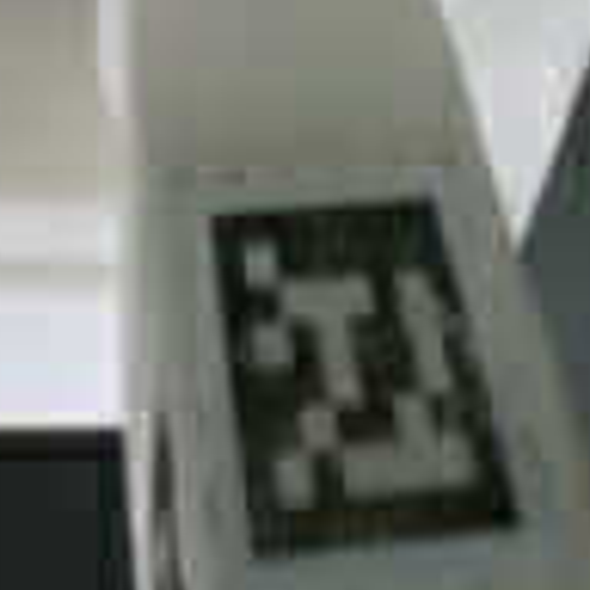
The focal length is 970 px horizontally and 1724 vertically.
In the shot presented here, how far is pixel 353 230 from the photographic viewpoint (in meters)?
0.082

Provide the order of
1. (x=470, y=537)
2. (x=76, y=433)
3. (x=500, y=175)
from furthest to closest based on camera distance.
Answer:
(x=76, y=433), (x=500, y=175), (x=470, y=537)

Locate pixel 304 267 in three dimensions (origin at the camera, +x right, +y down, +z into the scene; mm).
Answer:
(1, -1, 80)

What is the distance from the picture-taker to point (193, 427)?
71 millimetres

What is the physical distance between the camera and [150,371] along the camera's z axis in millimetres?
79

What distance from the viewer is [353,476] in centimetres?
7.1

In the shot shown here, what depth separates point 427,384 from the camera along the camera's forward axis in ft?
0.250

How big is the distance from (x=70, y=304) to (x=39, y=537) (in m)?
0.093

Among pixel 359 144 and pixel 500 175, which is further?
pixel 500 175

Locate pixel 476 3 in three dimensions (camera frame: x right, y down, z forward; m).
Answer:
(0.021, -0.019, 0.117)

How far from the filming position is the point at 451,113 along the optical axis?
90 millimetres

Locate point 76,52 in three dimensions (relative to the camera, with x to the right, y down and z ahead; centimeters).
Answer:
(-3.1, -1.9, 13.4)

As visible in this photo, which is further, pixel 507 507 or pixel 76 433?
pixel 76 433

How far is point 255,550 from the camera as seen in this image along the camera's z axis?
68 millimetres

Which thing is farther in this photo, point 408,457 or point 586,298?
point 586,298

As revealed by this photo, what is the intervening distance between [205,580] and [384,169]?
0.030 meters

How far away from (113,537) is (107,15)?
118 millimetres

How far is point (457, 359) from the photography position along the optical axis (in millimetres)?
78

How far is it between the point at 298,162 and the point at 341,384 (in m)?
0.015

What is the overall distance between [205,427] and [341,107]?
2.5 centimetres

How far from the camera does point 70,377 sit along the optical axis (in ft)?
0.447

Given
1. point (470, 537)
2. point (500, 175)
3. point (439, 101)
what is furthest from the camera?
point (500, 175)
